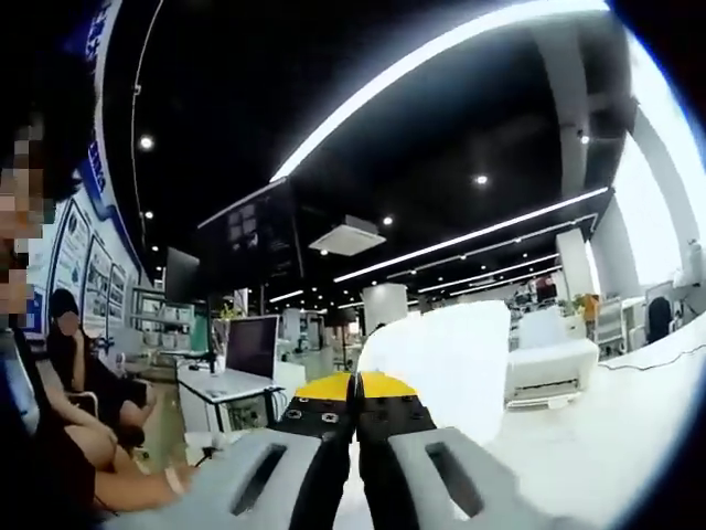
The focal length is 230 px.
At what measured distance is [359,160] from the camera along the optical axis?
2.502 meters

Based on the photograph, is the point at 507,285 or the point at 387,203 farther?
the point at 507,285

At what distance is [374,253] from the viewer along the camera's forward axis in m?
5.023

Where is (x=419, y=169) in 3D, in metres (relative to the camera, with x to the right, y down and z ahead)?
(0.829, -1.247, 2.654)

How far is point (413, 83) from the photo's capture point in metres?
1.533

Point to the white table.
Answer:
(618, 414)

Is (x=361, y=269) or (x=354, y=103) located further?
(x=361, y=269)

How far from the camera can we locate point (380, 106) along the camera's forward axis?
1.804 meters

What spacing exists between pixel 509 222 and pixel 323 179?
322.0 centimetres

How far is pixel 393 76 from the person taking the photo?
1124 mm

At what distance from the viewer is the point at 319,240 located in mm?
3635

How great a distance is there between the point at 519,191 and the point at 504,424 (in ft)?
12.274

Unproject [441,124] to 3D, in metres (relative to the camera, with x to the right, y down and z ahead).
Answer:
(0.920, -1.510, 1.965)

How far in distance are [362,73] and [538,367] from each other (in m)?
2.204

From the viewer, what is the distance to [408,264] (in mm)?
5299

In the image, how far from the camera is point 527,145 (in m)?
2.011

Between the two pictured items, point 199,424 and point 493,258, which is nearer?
point 199,424

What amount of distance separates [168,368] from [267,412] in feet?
15.073
